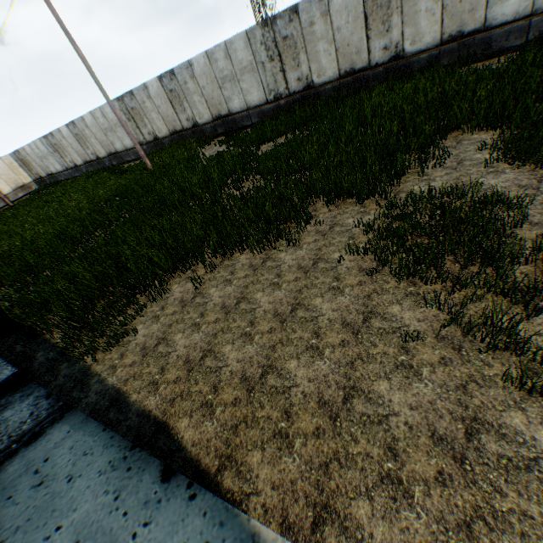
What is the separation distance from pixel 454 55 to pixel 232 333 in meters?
12.7

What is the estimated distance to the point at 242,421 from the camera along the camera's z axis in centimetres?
291

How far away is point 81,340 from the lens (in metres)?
4.87

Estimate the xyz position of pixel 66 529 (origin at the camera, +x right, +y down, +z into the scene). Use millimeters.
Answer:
(-1853, 2336, 2455)

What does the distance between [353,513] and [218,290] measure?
349 centimetres

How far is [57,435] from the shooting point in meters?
3.46

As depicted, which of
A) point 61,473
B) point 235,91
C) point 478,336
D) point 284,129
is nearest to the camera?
point 478,336

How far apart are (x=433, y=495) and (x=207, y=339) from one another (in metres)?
2.99

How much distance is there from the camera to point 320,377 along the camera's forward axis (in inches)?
117

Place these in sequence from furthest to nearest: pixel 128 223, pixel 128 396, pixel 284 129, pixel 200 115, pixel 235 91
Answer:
pixel 200 115 > pixel 235 91 > pixel 284 129 > pixel 128 223 > pixel 128 396

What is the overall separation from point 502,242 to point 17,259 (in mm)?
13255

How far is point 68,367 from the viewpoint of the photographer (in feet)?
15.1

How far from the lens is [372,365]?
2.89 meters

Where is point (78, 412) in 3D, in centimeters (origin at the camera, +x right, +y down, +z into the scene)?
(-267, 196, 376)

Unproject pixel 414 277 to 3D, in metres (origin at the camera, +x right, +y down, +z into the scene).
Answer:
(1.87, 0.07, 3.56)

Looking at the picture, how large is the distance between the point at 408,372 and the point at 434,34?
41.3 feet

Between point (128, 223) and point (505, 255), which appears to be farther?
point (128, 223)

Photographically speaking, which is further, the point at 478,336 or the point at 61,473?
the point at 61,473

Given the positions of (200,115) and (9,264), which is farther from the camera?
(200,115)

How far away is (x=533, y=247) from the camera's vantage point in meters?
3.16

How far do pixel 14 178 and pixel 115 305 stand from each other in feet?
110

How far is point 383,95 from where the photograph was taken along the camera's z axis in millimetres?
9445

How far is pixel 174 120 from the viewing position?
54.3 feet
